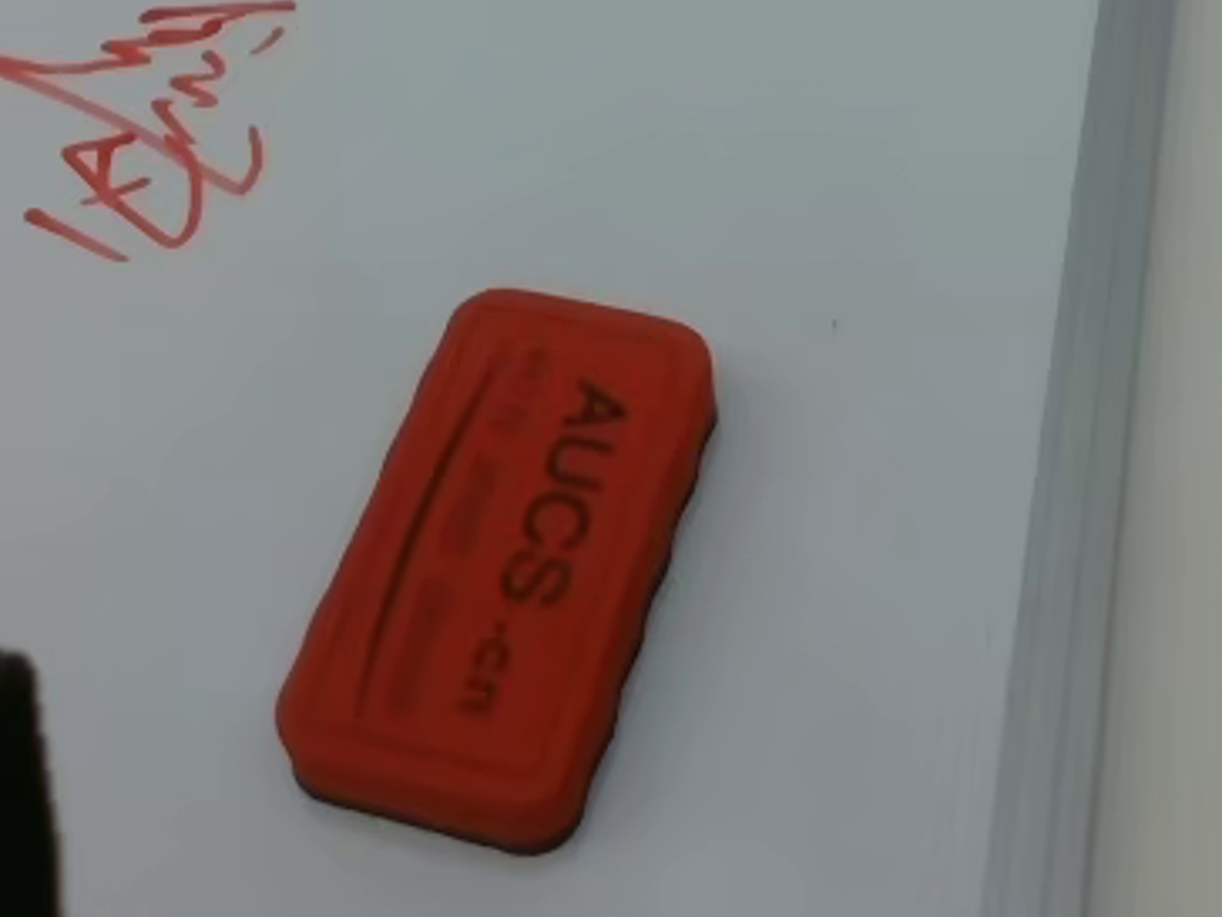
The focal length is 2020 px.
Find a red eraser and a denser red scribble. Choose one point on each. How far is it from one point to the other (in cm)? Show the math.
Red eraser: at (505, 562), depth ≈ 38.9 cm
Denser red scribble: at (135, 193), depth ≈ 48.3 cm
Offset in the image plane ≈ 12.1 cm
Depth offset = 48.3 - 38.9 = 9.4 cm
Distance = sqrt(offset in the image plane^2 + depth offset^2) = sqrt(12.1^2 + 9.4^2) = 15.3 cm
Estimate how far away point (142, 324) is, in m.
0.458
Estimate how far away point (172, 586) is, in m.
0.414
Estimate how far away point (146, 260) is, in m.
0.470
